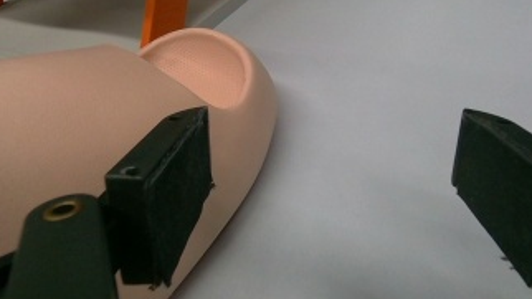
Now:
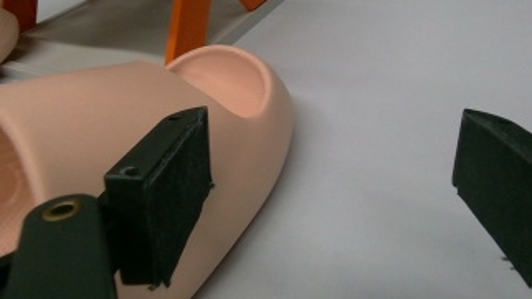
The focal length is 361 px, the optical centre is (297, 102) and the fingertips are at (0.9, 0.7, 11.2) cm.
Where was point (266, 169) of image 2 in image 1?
[247, 163]
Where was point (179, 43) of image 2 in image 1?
[155, 25]
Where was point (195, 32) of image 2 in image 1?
[173, 13]
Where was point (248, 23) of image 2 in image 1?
[232, 5]
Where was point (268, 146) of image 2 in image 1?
[248, 138]
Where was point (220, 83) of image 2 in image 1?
[197, 69]
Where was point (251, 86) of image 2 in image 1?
[231, 73]
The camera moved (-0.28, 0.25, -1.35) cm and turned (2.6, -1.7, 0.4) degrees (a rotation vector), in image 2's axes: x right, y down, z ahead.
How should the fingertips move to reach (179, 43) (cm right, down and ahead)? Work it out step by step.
Same point in image 1: (155, 25)
Lens distortion: small
Without the rotation = (155, 25) rotated by (-2.6, 1.7, -0.4) degrees = (168, 44)
Disparity in x = 168 - 179 = -11 px
Pixels from centre = 168 - 297 = -129 px
Depth = (focal length × move right - pixels from centre × move ahead) / disparity = (361 × (-0.28) - (-129) × (-1.35)) / (-11) = (-101.08 - 174.15) / (-11) = -275.23 / (-11) = 25.0 cm
Right of the camera = (x - centre x) × depth / focal length = (179 - 297) × 25.0 / 361 = -8.2 cm
Down from the camera = (y - centre y) × depth / focal length = (43 - 102) × 25.0 / 361 = -4.1 cm
Offset = (right, down, depth) - fingertips = (-8.2, -4.1, 25.0) - (0.9, 0.7, 11.2) = (-9.1, -4.8, 13.8) cm
Would closing now pinch that exact spot? no
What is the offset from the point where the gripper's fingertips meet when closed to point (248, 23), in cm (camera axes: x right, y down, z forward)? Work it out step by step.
Same point in image 1: (232, 5)
Lens distortion: small
Without the rotation = (232, 5) rotated by (-2.6, 1.7, -0.4) degrees = (243, 23)
Disparity in x = 243 - 248 = -5 px, too small to triangulate
Depth by eye ≈ 32.4 cm
Right of the camera = (x - centre x) × depth / focal length = (248 - 297) × 32.4 / 361 = -4.4 cm
Down from the camera = (y - centre y) × depth / focal length = (23 - 102) × 32.4 / 361 = -7.1 cm
Offset = (right, down, depth) - fingertips = (-4.4, -7.1, 32.4) - (0.9, 0.7, 11.2) = (-5.3, -7.8, 21.2) cm
Would closing now pinch that exact spot? no
